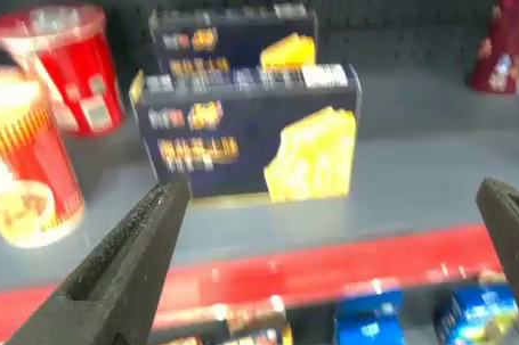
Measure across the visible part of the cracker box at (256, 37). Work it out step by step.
True size ~ 15.9 cm
Opposite edges: (154, 43), (317, 34)
Apparent size = sqrt((317 - 154)**2 + (43 - 34)**2) = 163 px
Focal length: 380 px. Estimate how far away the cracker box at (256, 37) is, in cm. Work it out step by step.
Distance from the camera = focal length * true size / apparent size = 380 * 15.9 / 163 = 37.1 cm
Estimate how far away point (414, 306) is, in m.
0.710
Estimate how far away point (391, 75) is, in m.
0.504
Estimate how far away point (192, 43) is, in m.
0.365
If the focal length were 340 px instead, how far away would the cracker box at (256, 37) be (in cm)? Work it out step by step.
Distance from the camera = focal length * true size / apparent size = 340 * 15.9 / 163 = 33.2 cm
